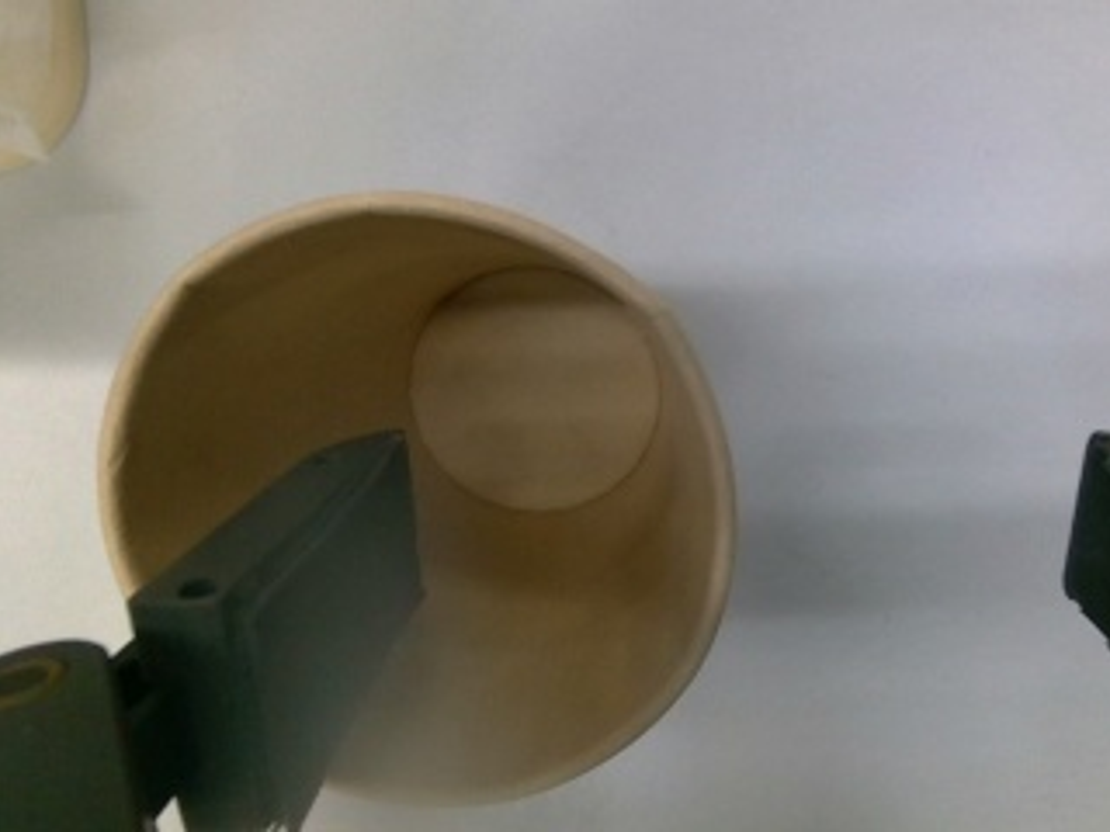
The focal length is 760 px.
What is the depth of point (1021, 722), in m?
0.181
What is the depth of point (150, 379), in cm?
8.5
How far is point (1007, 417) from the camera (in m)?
0.164
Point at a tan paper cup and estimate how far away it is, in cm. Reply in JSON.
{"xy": [411, 313], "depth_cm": 14.6}
